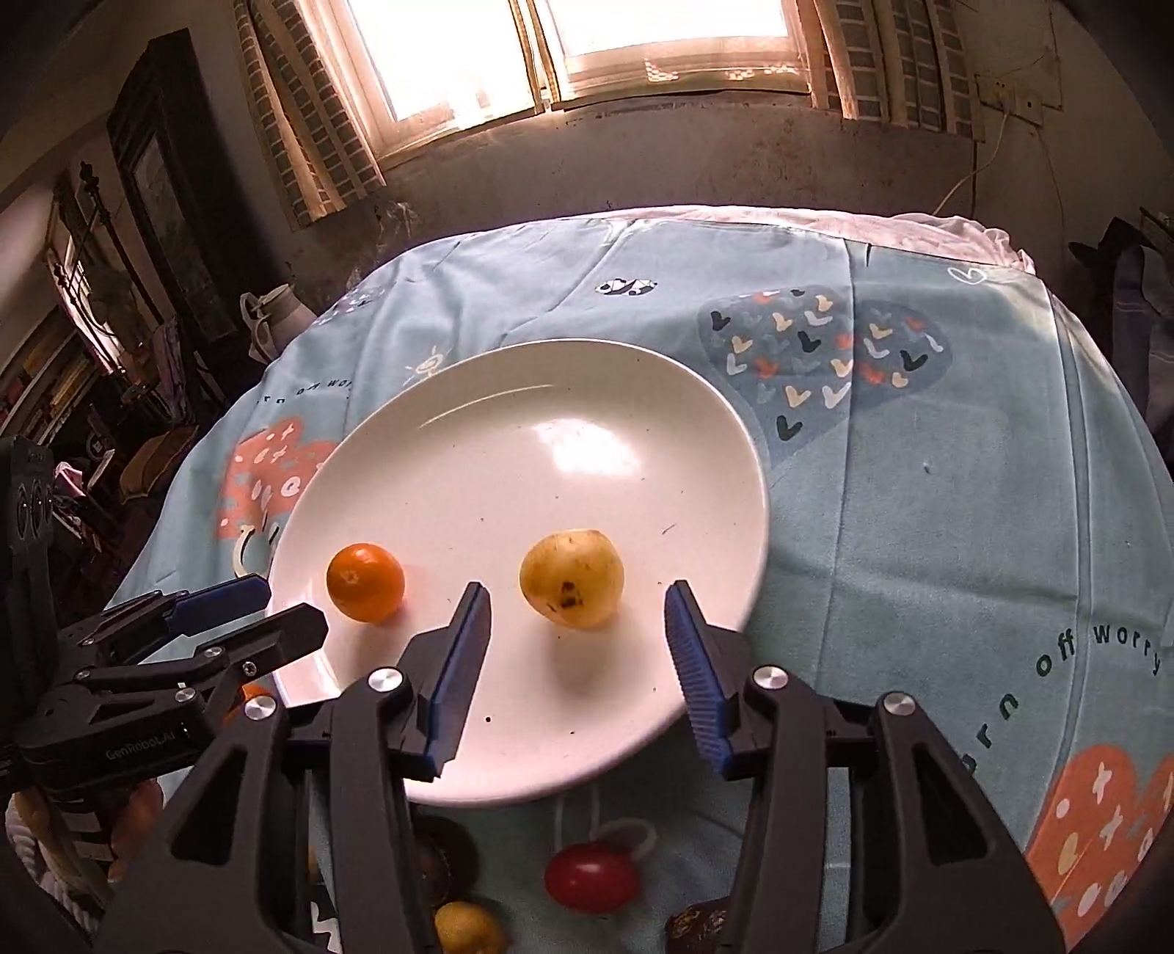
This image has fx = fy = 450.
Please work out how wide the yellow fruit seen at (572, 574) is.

0.038 metres

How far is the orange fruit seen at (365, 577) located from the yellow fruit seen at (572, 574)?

0.102 metres

